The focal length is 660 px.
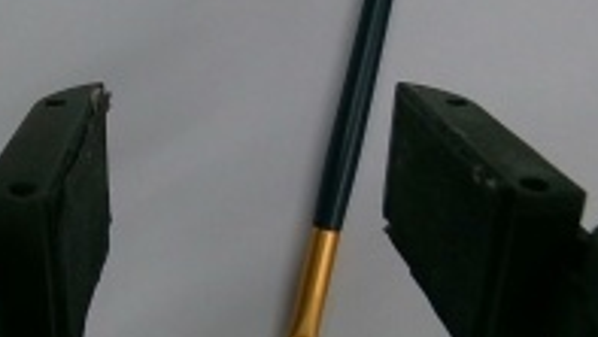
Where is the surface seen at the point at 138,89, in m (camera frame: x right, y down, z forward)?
(-0.041, -0.020, 0.163)

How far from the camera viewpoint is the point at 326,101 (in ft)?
0.569

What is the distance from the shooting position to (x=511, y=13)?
17.9 cm

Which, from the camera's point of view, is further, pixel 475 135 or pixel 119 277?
pixel 119 277

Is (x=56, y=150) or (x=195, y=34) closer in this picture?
(x=56, y=150)

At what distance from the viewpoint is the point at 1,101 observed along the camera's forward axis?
0.157 metres

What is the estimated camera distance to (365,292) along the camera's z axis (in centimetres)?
18.3

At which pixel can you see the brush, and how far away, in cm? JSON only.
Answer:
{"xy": [362, 80], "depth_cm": 17.0}

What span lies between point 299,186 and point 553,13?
81 millimetres

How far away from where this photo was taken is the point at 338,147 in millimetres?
172

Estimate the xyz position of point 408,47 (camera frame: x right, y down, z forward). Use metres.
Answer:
(0.028, -0.032, 0.175)

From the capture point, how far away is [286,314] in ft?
0.590

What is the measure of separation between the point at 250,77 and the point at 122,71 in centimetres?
3.3

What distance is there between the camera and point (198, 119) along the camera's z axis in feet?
0.550

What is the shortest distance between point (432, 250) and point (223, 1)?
9.3 centimetres

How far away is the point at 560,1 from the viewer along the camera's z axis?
0.596ft

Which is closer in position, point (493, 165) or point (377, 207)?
point (493, 165)

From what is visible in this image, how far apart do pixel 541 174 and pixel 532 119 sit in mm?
106
